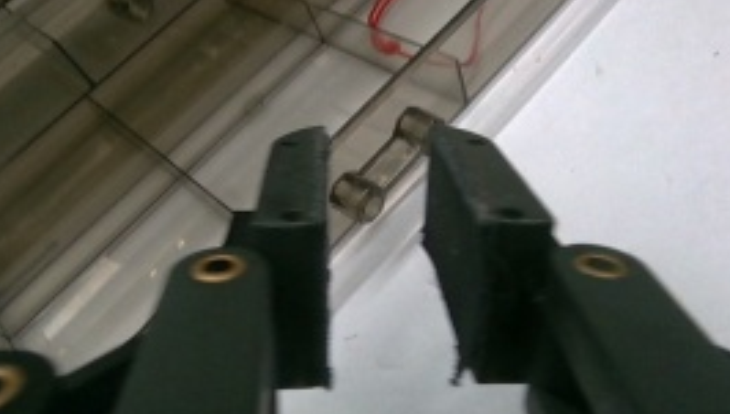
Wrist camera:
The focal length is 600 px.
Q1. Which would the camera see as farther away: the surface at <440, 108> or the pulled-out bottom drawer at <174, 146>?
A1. The pulled-out bottom drawer at <174, 146> sits farther back.

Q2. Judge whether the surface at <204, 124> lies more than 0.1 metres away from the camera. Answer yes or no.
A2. Yes.

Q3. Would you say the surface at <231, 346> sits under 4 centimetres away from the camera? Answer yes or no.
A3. No.

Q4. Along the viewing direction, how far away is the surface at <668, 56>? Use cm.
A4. That's 16.6 centimetres.

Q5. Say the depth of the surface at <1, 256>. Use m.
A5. Roughly 0.204 metres.

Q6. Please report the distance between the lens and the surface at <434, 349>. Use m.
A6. About 0.138 metres from the camera.

